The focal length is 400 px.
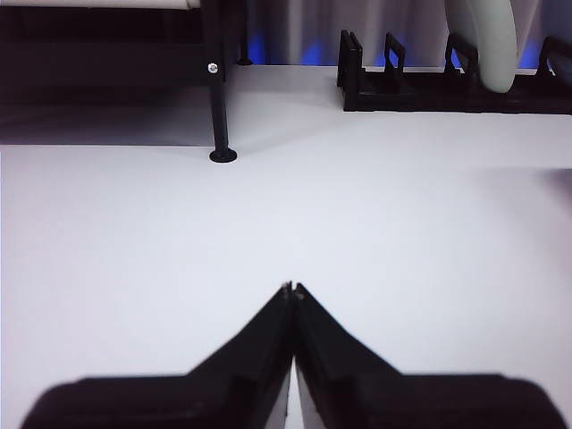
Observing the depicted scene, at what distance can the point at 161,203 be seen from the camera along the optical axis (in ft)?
1.157

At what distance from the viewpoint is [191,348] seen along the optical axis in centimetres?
23.5

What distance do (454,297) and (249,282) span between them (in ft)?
0.450

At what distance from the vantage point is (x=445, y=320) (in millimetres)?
255

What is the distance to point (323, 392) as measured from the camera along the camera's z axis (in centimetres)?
7.8

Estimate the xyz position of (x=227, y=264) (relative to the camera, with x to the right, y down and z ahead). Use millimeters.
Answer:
(-47, 36, 292)

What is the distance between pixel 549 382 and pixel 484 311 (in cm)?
5.2

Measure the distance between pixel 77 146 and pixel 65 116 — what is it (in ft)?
0.305

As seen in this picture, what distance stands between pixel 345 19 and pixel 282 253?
1.794ft

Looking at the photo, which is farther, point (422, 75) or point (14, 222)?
point (422, 75)

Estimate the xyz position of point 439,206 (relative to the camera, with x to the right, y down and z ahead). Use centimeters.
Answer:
(12.9, -0.8, 35.7)

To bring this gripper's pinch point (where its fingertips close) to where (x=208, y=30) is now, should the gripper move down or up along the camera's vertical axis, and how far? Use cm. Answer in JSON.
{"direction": "up", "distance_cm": 18.2}

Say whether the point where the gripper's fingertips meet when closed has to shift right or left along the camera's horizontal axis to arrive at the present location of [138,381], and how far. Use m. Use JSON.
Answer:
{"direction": "left", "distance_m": 0.021}

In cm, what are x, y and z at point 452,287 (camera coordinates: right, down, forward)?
(10.9, 4.9, 27.8)

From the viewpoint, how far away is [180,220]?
33.4cm

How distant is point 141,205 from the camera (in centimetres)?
35.0

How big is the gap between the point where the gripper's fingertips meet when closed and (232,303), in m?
0.139

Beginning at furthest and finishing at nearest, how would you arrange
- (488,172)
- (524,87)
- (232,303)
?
(524,87)
(488,172)
(232,303)

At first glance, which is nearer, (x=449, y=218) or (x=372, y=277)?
(x=372, y=277)

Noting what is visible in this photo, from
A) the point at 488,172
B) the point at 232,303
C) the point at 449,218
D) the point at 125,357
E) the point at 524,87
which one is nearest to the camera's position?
the point at 125,357

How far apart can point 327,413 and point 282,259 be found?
223mm

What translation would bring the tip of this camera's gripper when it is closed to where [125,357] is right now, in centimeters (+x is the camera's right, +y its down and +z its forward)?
(-9.4, 5.4, 9.7)

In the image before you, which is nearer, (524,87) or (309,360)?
(309,360)

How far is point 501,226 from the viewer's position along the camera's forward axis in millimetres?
335

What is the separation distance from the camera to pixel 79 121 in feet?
1.609

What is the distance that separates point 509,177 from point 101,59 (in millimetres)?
390

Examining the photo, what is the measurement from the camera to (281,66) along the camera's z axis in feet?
2.330
